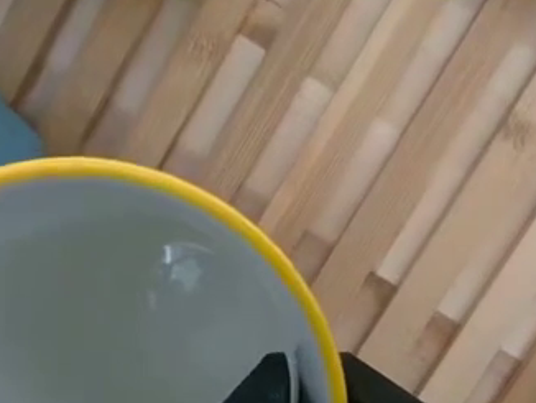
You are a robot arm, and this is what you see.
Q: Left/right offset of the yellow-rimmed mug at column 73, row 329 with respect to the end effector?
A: 5.6 centimeters to the left to line up with the yellow-rimmed mug at column 73, row 329.
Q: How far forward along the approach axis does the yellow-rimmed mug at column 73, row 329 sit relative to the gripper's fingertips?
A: Around 1.9 centimeters forward.
